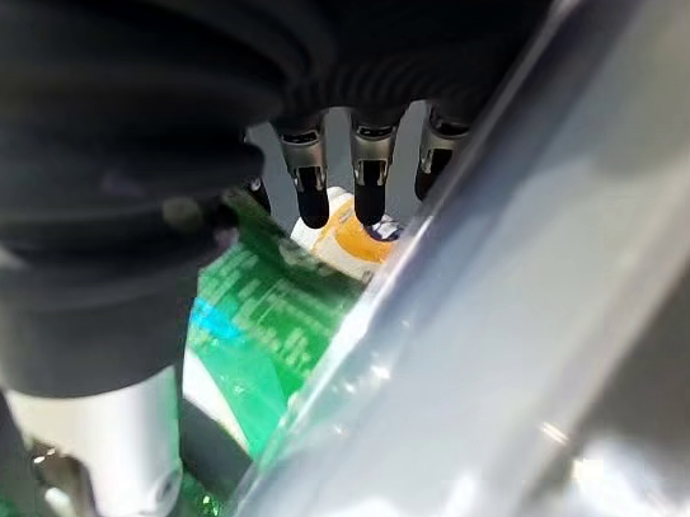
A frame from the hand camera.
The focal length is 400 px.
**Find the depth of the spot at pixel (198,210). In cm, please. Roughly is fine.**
6cm from the camera.

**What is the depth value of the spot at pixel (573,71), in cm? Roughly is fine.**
Roughly 8cm.

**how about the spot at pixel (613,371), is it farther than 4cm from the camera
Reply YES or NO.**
YES

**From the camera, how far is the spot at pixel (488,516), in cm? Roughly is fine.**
Depth: 6cm.

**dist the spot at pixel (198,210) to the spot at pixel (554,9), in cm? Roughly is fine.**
Close to 8cm.

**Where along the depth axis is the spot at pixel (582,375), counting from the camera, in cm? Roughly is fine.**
6cm, roughly.

